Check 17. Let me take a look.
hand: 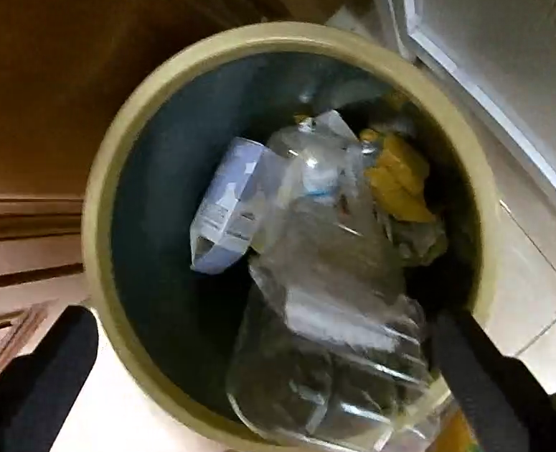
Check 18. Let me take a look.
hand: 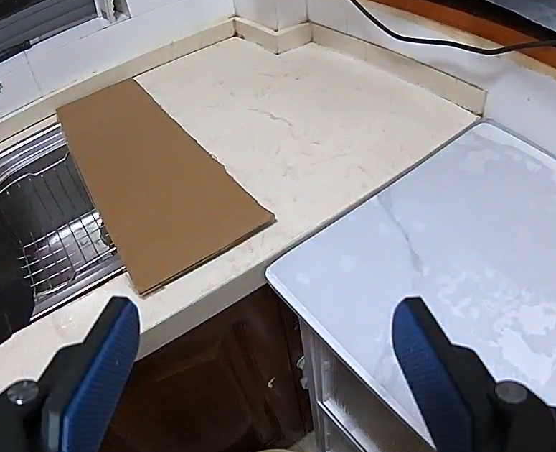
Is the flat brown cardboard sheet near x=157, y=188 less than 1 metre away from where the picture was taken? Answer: Yep
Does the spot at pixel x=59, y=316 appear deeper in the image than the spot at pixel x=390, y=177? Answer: Nope
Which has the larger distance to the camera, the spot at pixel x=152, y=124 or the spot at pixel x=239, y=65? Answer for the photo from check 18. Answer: spot at pixel x=239, y=65
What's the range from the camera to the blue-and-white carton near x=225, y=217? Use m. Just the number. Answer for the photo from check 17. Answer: 0.297
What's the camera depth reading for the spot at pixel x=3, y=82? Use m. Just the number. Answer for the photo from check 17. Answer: 0.165
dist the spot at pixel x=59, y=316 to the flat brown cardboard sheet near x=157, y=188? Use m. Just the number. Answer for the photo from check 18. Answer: 0.198
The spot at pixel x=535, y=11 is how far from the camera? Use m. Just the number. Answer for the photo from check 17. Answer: 0.143
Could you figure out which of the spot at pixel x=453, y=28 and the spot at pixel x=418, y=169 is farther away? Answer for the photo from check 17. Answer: spot at pixel x=418, y=169
